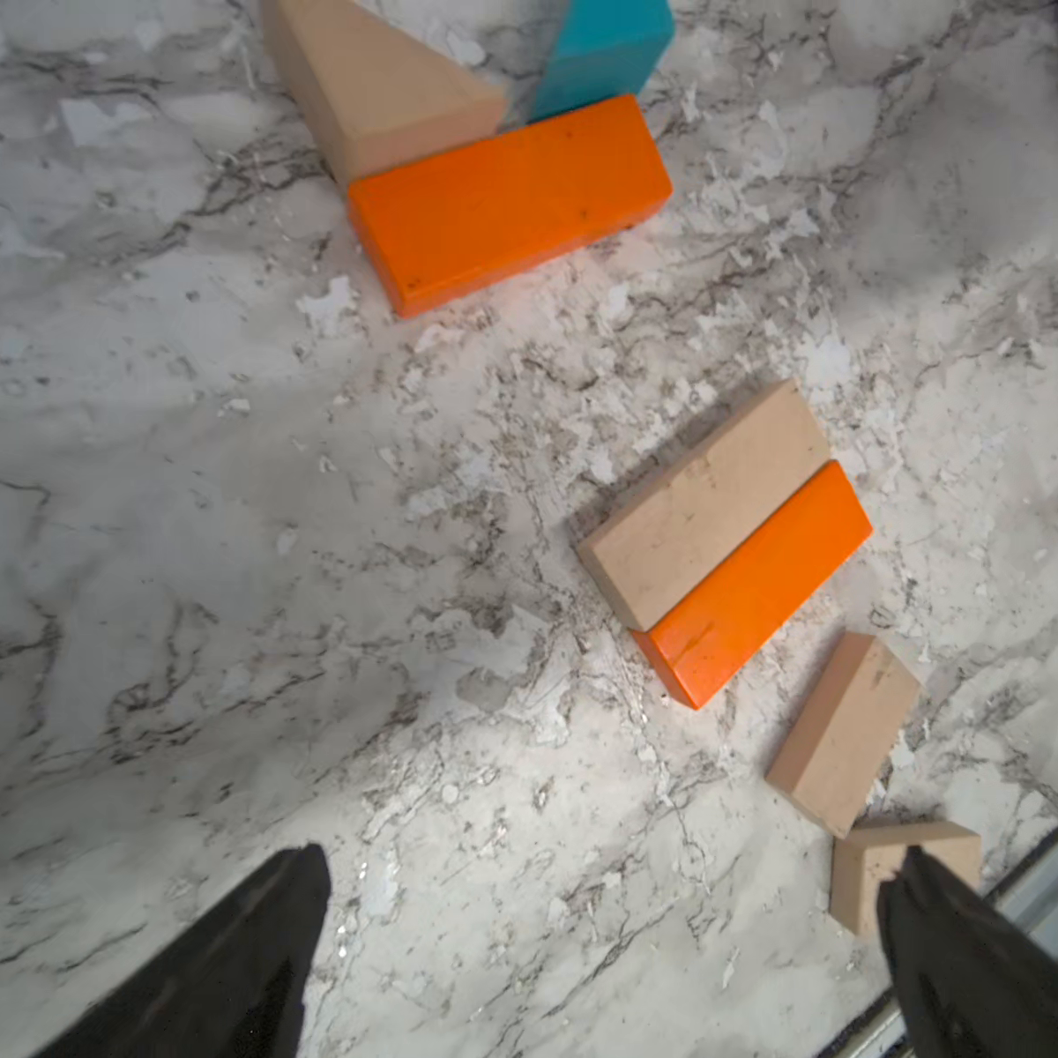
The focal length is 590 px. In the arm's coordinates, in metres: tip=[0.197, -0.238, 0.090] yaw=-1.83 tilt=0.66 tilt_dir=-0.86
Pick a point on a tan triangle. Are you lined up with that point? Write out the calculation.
Tan triangle: pixel (390, 104)
Going straight down, the gripper lands at: (481, 745)
Error right in the picture ≈ -0.030 m
Error up in the picture ≈ 0.145 m
Picture right, in the arm's axes = (cos(yaw), sin(yaw)) = (cos(-1.83), sin(-1.83)) = (-0.256, -0.967)
Picture up, in the arm's axes = (-sin(yaw), cos(yaw)) = (0.967, -0.256)
Move = error right · picture right + error up · picture up = -0.030 · (-0.256, -0.967) + 0.145 · (0.967, -0.256) = (0.148, -0.008) m
Target = tip + move = (0.197, -0.238) + (0.148, -0.008) = (0.345, -0.246) m
Distance to move = √(0.148² + (-0.008)²) = 0.148 m
Lined up (within 0.02 m)? 0.148 ≥ 0.02, so no
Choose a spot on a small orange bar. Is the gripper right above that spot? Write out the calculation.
Small orange bar: pixel (460, 218)
Going straight down, the gripper lands at: (481, 745)
Error right in the picture ≈ -0.011 m
Error up in the picture ≈ 0.132 m
Picture right, in the arm's axes = (cos(yaw), sin(yaw)) = (cos(-1.83), sin(-1.83)) = (-0.256, -0.967)
Picture up, in the arm's axes = (-sin(yaw), cos(yaw)) = (0.967, -0.256)
Move = error right · picture right + error up · picture up = -0.011 · (-0.256, -0.967) + 0.132 · (0.967, -0.256) = (0.130, -0.023) m
Target = tip + move = (0.197, -0.238) + (0.130, -0.023) = (0.327, -0.261) m
Distance to move = √(0.130² + (-0.023)²) = 0.132 m
Lined up (within 0.02 m)? 0.132 ≥ 0.02, so no
